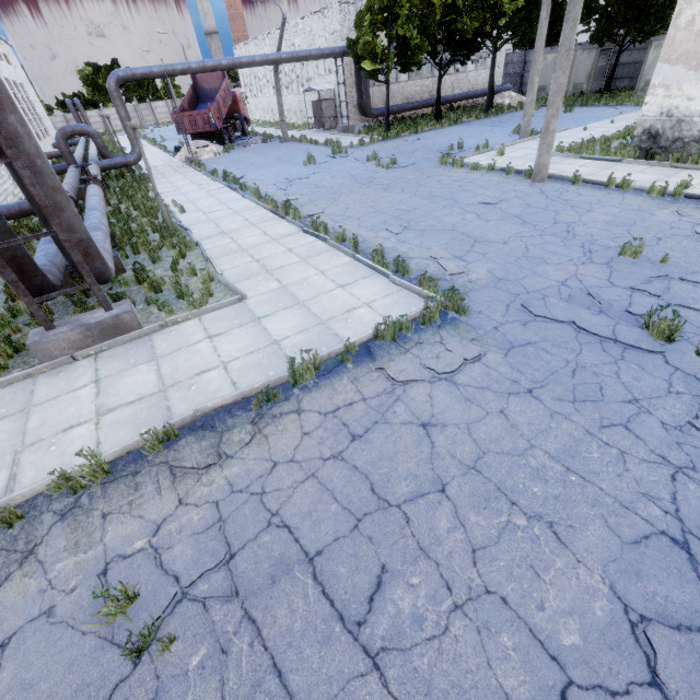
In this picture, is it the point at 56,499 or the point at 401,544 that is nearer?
the point at 401,544

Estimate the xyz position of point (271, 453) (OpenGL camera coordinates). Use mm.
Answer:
(-1012, -1337, -4527)

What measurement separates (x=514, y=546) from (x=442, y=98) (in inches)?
1452

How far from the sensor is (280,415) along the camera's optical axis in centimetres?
504

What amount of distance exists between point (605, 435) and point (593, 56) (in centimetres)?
3846

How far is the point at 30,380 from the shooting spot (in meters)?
6.38

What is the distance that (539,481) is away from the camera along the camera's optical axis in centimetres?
384

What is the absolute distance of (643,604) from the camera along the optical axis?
292cm

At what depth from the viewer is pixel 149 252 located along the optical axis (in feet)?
32.9

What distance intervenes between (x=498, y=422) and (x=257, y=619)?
3403mm

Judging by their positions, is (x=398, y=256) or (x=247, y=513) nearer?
(x=247, y=513)

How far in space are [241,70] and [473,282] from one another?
52557mm

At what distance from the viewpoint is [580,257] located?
25.5 feet

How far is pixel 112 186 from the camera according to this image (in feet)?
65.6

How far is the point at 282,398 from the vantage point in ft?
17.4

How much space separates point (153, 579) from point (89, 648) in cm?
64

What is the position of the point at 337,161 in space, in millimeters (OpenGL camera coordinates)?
(-705, 10571, -19609)

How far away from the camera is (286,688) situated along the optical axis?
2.75 meters

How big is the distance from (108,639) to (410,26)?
97.4 ft

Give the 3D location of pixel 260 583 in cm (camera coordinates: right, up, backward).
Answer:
(-85, -224, -336)

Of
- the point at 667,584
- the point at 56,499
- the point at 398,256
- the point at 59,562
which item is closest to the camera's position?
the point at 667,584

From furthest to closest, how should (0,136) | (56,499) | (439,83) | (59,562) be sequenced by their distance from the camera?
(439,83) > (0,136) > (56,499) > (59,562)
